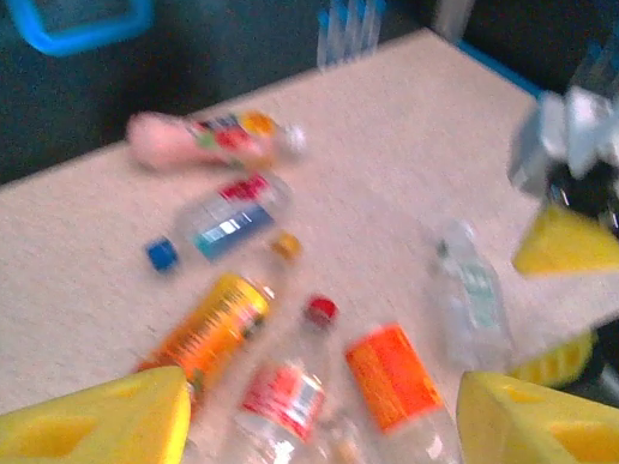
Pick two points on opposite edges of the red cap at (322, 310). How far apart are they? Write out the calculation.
Actual size ≈ 2.9 cm
Edges: (307, 303), (335, 317)
Size in pixels = √((335 - 307)² + (317 - 303)²) = 31 px
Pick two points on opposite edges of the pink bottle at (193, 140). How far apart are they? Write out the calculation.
Actual size ≈ 20.8 cm
Edges: (128, 141), (304, 139)
Size in pixels = √((304 - 128)² + (141 - 139)²) = 176 px
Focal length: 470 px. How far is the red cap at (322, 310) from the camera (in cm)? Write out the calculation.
Depth = focal length × actual size / size in pixels = 470 × 2.9 / 31 = 44.0 cm
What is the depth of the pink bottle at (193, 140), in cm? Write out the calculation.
Depth = focal length × actual size / size in pixels = 470 × 20.8 / 176 = 55.5 cm
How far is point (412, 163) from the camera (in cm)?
63.2
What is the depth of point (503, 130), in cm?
69.3
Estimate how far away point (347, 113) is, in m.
0.690
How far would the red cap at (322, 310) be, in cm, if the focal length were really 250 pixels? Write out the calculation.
Depth = focal length × actual size / size in pixels = 250 × 2.9 / 31 = 23.4 cm
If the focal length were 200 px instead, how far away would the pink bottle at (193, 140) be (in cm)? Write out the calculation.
Depth = focal length × actual size / size in pixels = 200 × 20.8 / 176 = 23.6 cm
